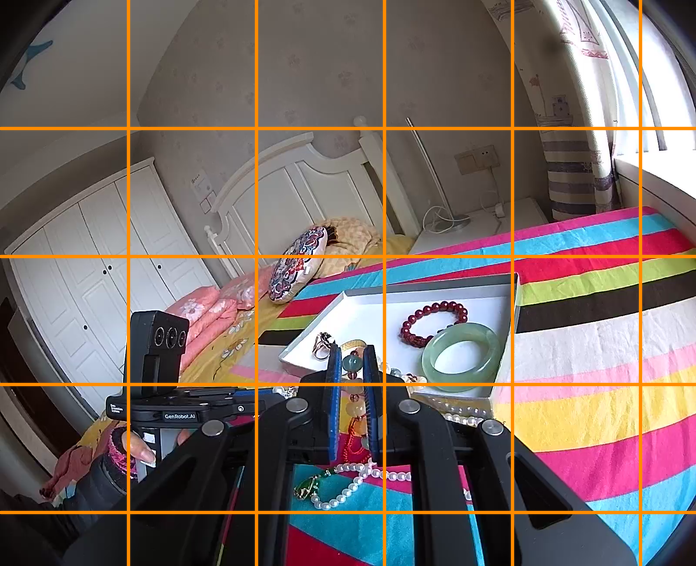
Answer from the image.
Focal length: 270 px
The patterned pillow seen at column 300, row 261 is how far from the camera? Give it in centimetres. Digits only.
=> 101.4
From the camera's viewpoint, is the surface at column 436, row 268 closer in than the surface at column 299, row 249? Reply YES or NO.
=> YES
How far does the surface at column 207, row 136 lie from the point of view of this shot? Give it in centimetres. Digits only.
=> 142.5
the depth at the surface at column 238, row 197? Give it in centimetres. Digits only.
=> 154.0
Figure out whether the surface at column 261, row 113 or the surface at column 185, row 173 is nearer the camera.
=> surface at column 261, row 113
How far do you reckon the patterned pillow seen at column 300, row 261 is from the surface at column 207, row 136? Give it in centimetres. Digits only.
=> 128.3
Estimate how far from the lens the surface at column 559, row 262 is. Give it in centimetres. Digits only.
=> 28.2
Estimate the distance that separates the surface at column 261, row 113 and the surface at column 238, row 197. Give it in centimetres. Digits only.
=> 56.8
